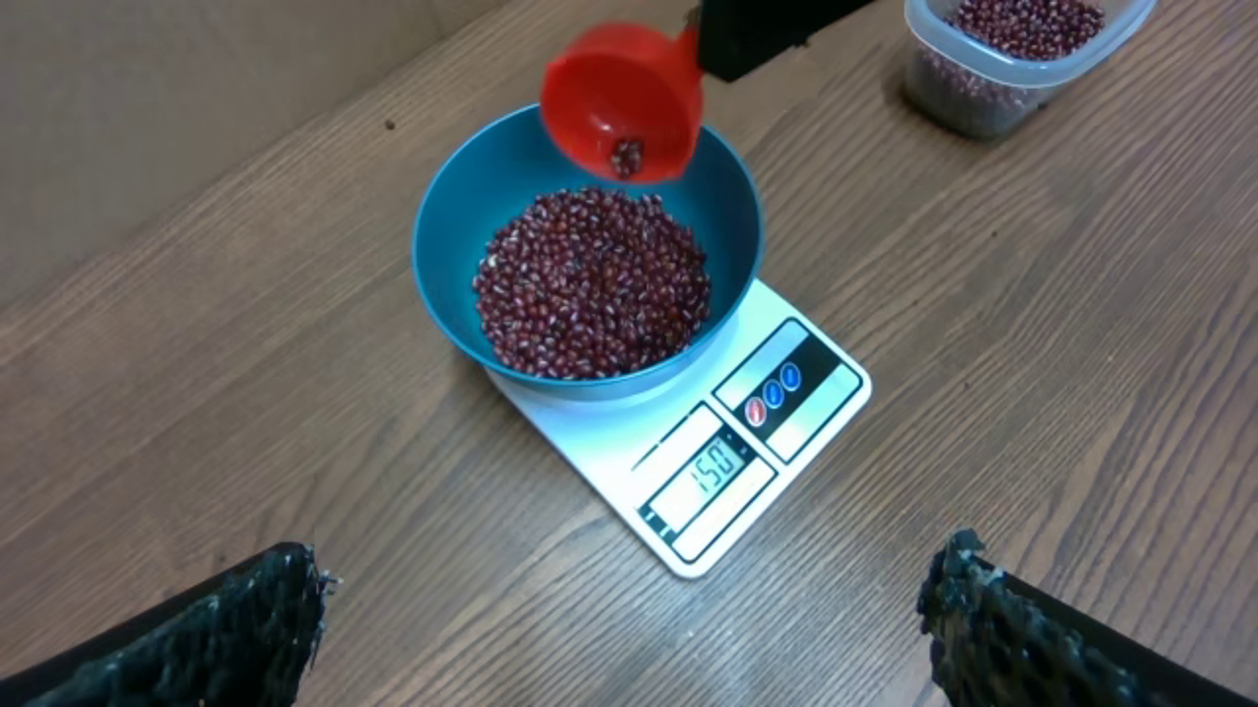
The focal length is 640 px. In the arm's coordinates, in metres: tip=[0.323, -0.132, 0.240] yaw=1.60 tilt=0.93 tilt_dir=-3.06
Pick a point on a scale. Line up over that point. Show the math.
Scale: at (767, 421)
Going straight down, the gripper lands at: (661, 649)
Gap right in the picture ~ 0.059 m
Gap up in the picture ~ 0.111 m
Picture right, in the arm's axes = (cos(yaw), sin(yaw)) = (cos(1.60), sin(1.60)) = (-0.029, 1.000)
Picture up, in the arm's axes = (-sin(yaw), cos(yaw)) = (-1.000, -0.029)
Move = gap right * picture right + gap up * picture up = 0.059 * (-0.029, 1.000) + 0.111 * (-1.000, -0.029) = (-0.113, 0.056) m
New position = tip + move = (0.323, -0.132) + (-0.113, 0.056) = (0.210, -0.076) m
Length of the move = sqrt((-0.113)**2 + 0.056**2) = 0.126 m
Lined up before moving (within 0.02 m)? 0.126 >= 0.02, so no
